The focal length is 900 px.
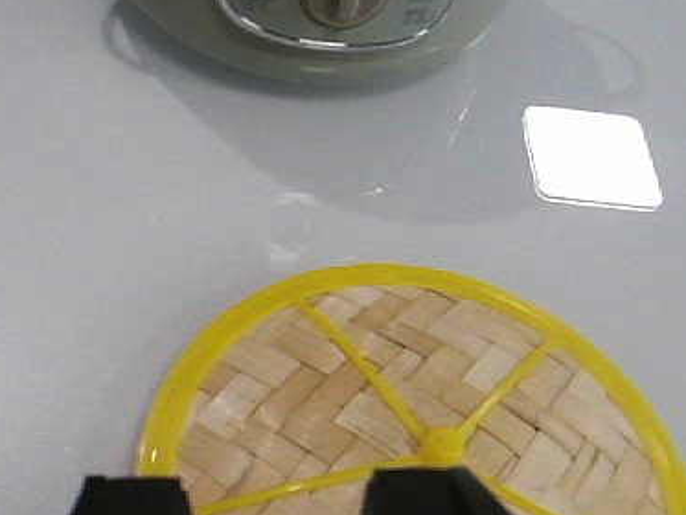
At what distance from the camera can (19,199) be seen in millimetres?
424

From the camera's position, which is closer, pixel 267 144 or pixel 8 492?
pixel 8 492

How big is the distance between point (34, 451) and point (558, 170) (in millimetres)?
315

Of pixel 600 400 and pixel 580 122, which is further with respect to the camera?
pixel 580 122

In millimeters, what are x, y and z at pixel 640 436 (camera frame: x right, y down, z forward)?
(121, 74, 382)

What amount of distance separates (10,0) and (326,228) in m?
0.236

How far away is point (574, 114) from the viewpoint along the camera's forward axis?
0.543m

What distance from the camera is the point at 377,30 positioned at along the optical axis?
1.493ft

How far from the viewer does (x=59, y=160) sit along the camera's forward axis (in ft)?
1.459

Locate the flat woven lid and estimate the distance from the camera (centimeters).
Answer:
[510, 407], 36.3 centimeters

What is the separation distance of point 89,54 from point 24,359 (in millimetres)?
203

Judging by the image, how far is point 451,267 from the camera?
450mm

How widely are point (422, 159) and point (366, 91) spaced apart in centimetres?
5.8

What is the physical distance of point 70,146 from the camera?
17.82 inches

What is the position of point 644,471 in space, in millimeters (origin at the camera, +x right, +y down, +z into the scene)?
(119, 85, 370)

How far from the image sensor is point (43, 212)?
421 millimetres

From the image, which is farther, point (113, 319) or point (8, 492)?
point (113, 319)

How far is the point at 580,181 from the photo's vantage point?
50.8cm
